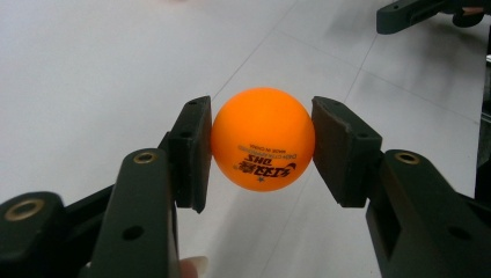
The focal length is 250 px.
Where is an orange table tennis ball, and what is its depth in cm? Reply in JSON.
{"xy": [263, 136], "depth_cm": 7.4}
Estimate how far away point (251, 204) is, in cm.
16.2
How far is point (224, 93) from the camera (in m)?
0.205
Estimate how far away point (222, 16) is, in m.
0.252
